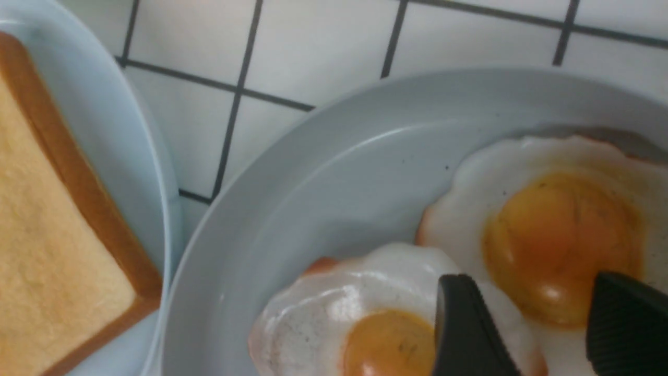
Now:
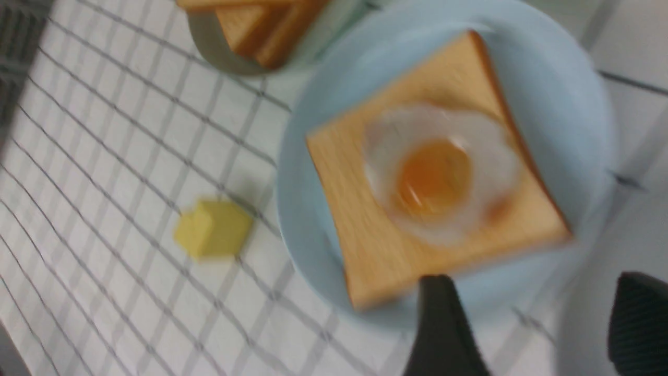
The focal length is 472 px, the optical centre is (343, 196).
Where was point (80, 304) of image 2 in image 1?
out of view
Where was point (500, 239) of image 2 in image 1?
[63, 313]
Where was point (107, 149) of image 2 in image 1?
out of view
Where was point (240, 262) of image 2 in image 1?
out of view
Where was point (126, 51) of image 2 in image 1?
out of view
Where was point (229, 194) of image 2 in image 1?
out of view
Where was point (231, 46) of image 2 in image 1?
out of view
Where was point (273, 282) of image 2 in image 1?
out of view
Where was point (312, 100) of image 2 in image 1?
out of view
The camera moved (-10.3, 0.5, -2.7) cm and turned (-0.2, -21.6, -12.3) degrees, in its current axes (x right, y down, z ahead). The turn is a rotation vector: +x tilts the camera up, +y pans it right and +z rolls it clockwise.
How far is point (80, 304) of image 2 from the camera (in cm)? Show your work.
Same point in image 1: out of view, so can't triangulate
Depth ≈ 48.0 cm
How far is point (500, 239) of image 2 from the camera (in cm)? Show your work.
Same point in image 1: (63, 313)
Lens distortion: small
With the camera's turn undone = (63, 313) rotated by (0.2, 21.6, 12.3) degrees = (252, 259)
Parallax in x = 252 - 500 = -248 px
Pixels from centre = 252 - 343 = -91 px
Depth = (focal length · move right - pixels from centre · move ahead) / parallax = (472 · (-10.3) - (-91) · (-2.7)) / (-248) = (-4861.6 - 245.7) / (-248) = -5107.3 / (-248) = 20.6 cm
